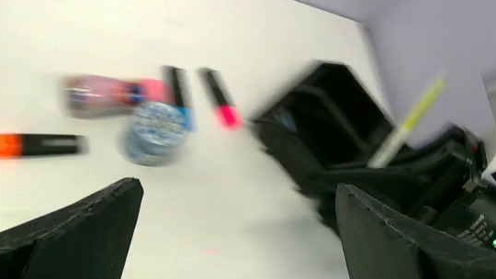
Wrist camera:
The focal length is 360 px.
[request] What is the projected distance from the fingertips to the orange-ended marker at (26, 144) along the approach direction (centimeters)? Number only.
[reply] 17.7
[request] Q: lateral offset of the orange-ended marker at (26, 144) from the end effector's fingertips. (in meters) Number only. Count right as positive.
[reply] -0.250
